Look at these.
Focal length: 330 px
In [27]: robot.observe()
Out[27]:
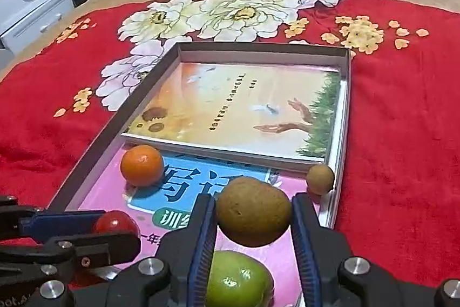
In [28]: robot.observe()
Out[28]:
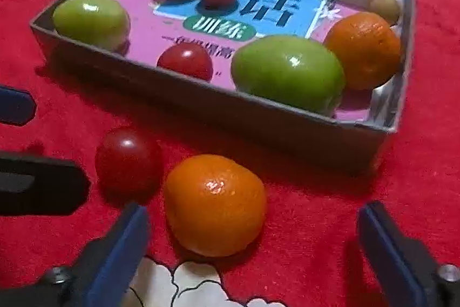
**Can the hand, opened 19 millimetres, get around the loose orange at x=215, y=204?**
no

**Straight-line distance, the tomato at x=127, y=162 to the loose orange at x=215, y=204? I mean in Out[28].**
49 millimetres

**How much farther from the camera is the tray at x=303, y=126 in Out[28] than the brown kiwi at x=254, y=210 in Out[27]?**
26 millimetres

